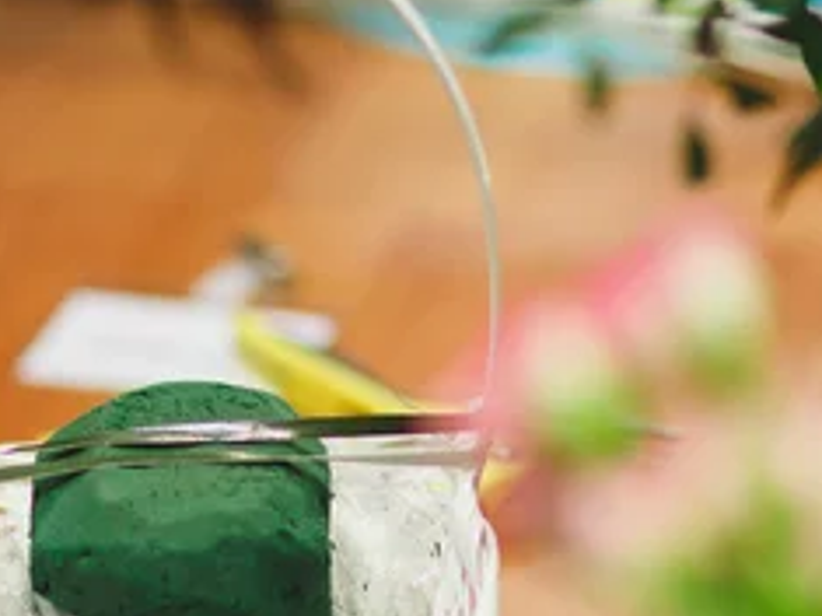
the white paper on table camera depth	1.5 m
